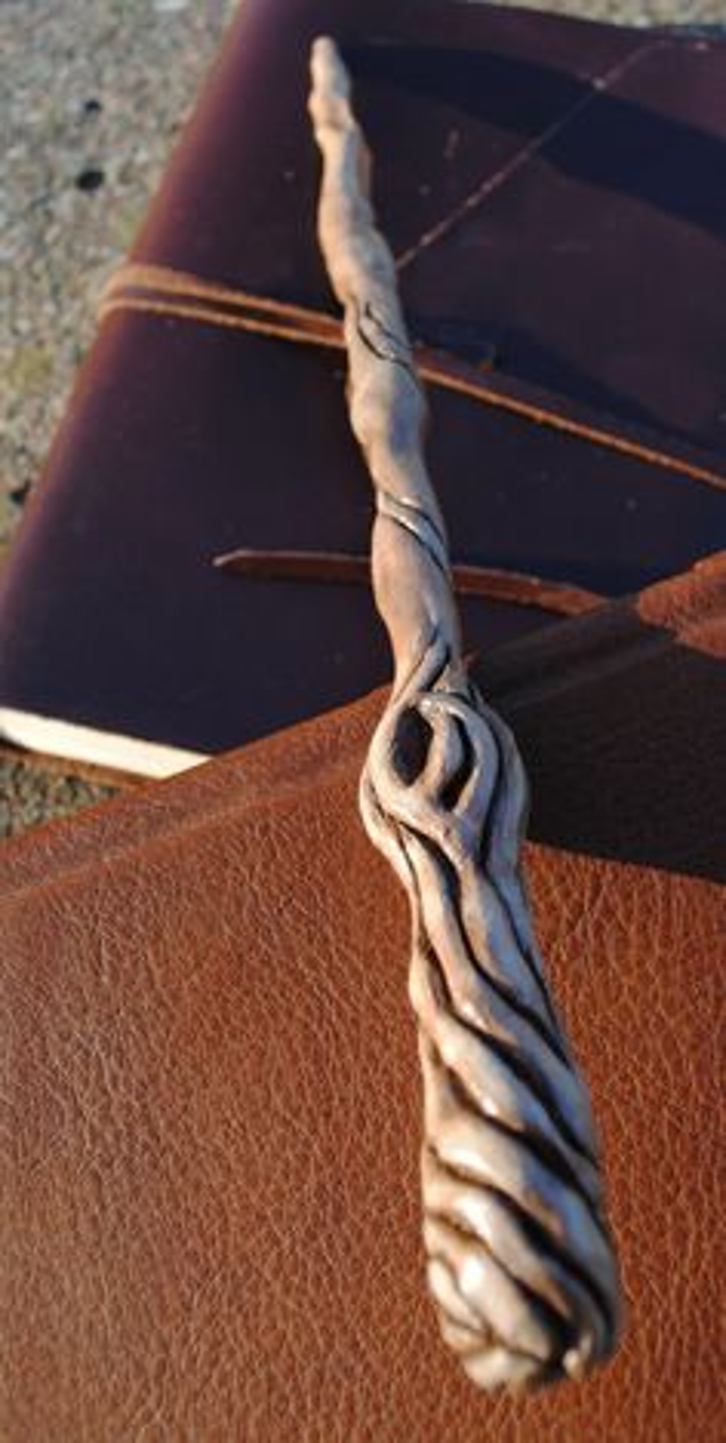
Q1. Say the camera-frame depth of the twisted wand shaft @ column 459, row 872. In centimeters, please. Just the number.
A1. 48.7

